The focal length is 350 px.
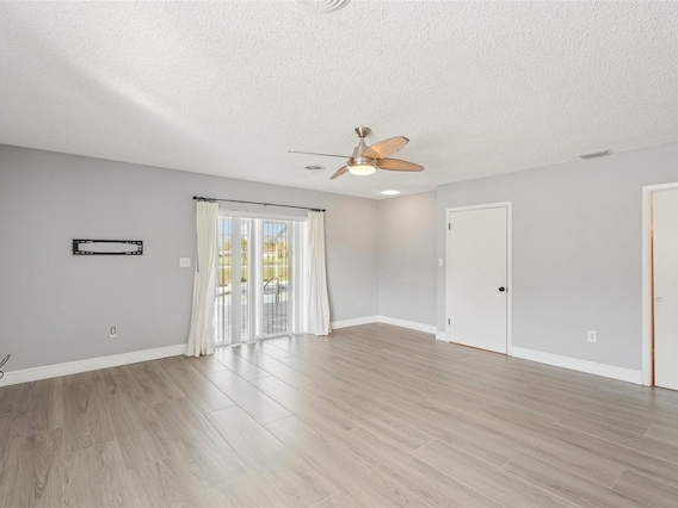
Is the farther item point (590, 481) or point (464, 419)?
point (464, 419)

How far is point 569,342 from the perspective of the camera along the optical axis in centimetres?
424

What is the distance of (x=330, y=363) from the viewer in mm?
4535

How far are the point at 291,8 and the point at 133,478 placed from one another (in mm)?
2859

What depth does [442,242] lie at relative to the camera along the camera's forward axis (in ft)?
18.8

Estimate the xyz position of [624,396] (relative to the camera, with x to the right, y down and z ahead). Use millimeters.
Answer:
(2853, 1421, 3361)

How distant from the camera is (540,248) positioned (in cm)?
455

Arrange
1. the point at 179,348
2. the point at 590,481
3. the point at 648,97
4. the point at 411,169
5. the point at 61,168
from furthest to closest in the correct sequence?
the point at 179,348 > the point at 61,168 > the point at 411,169 > the point at 648,97 > the point at 590,481

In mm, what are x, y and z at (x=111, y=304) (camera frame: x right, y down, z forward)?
(-2844, 636, 4487)

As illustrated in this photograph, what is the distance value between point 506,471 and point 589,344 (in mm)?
2687

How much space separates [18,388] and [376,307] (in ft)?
17.9

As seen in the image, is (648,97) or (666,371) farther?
(666,371)

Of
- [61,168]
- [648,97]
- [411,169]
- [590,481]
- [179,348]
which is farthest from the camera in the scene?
[179,348]

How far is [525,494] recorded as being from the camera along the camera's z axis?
2.01 metres

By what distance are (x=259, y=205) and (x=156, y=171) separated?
4.94 ft

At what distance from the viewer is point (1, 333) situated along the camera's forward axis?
3.87m

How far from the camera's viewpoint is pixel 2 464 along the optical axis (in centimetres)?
242

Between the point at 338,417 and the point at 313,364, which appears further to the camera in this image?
the point at 313,364

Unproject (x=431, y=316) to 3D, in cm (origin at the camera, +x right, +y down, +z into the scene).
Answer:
(169, 114, 627)

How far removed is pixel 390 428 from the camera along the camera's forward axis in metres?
2.81

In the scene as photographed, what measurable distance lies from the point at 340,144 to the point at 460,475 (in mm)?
3061

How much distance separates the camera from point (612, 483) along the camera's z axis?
208 cm

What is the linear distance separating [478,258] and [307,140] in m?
3.19
